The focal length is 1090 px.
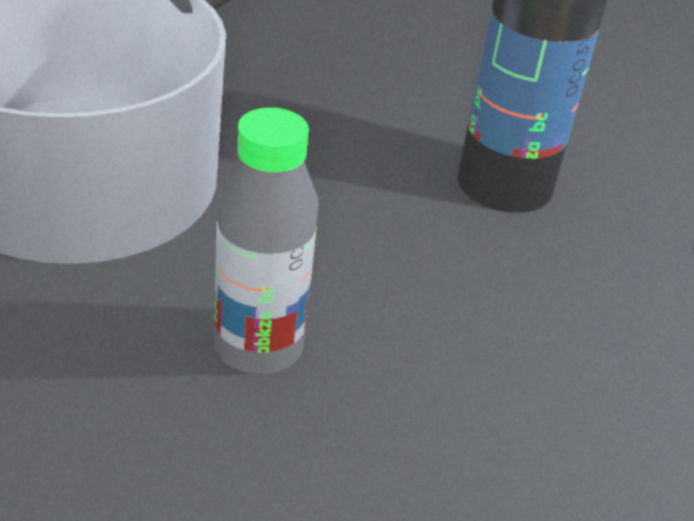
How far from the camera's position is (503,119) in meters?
0.62

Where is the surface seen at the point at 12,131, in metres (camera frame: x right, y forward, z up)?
(-0.164, 0.526, 0.063)

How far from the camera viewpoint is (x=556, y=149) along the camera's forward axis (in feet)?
2.09

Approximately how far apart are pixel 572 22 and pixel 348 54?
0.788ft

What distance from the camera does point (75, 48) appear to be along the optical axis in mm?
679

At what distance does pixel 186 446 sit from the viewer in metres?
0.49

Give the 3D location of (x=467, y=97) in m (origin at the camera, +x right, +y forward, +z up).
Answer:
(0.083, 0.759, 0.113)

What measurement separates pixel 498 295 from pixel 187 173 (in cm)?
18.3

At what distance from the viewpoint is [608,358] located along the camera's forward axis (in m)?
0.57

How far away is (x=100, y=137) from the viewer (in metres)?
0.53

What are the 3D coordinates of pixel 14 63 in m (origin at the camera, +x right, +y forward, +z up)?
(-0.206, 0.668, 0.123)

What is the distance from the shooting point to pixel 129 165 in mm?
553

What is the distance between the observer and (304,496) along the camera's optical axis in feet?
1.57

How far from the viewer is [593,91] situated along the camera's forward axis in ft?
2.56
